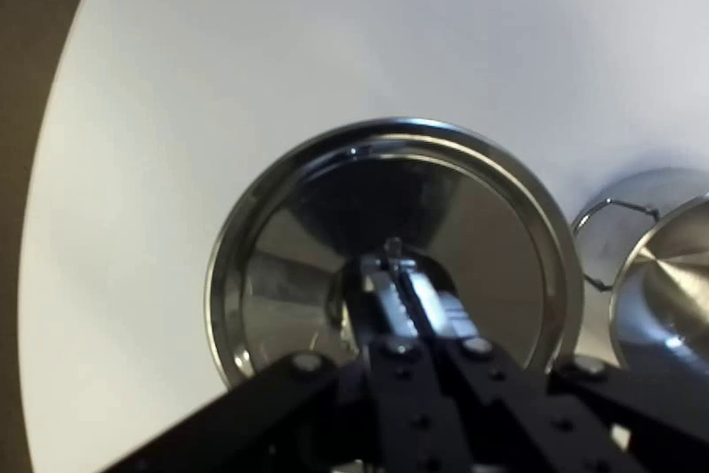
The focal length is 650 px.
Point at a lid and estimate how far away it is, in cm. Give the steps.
Location: (403, 179)
Edges: (213, 256), (571, 239)
Size in pixels = sqrt((571 - 213)**2 + (256 - 239)**2) = 358 px
True size ~ 9.8 cm
Distance = focal length * true size / size in pixels = 650 * 9.8 / 358 = 17.8 cm
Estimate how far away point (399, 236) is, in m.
0.180
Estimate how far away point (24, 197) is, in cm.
116.8
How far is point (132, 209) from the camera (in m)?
0.334
